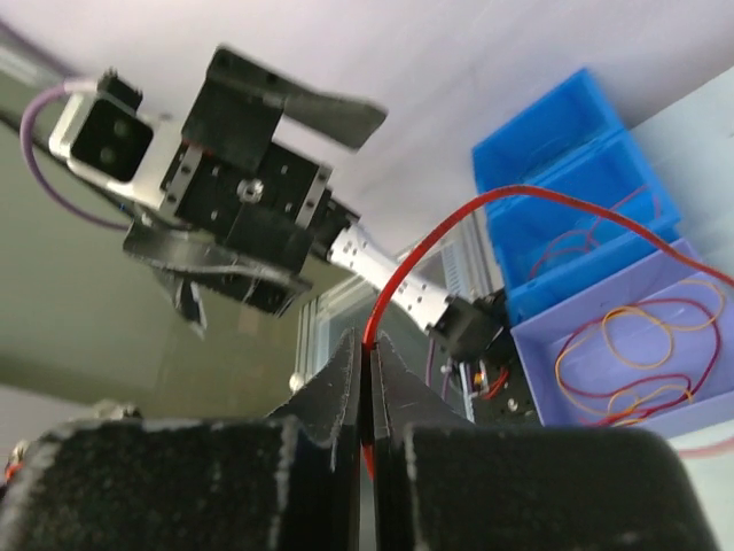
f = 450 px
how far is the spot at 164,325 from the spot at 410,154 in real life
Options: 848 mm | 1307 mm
1307 mm
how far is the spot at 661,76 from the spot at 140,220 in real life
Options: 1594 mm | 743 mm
743 mm
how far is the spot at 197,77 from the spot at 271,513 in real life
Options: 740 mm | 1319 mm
740 mm
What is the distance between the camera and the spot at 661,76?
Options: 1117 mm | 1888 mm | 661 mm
661 mm
